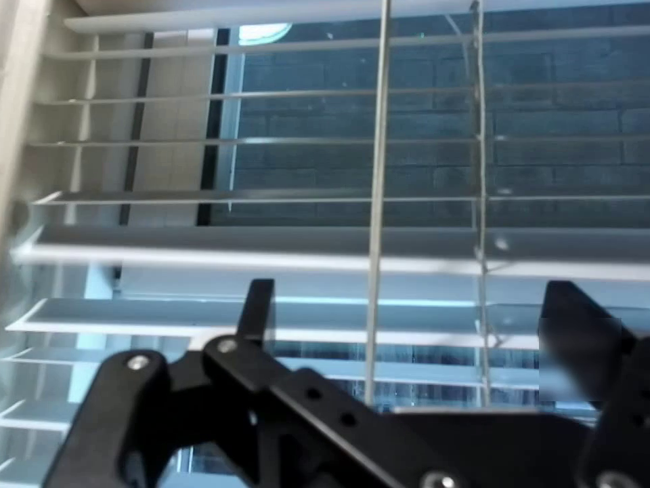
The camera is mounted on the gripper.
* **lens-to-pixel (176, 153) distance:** 24.5 cm
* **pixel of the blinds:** (214, 255)
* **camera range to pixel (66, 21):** 22.4 cm
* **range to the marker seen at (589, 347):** Not in frame
